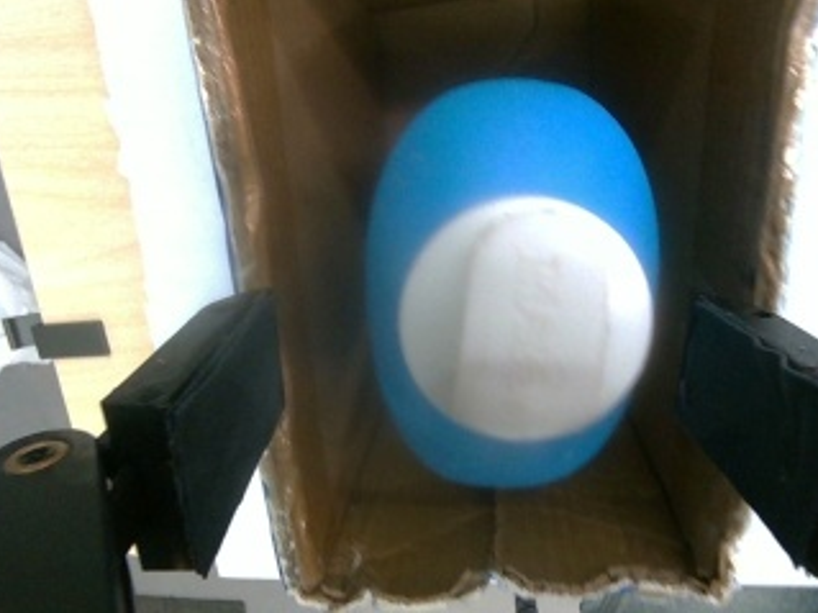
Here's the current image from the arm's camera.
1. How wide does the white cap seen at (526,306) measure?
3.4cm.
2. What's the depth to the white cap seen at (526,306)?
7.5cm.
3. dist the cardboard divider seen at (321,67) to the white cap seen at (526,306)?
11.1cm.
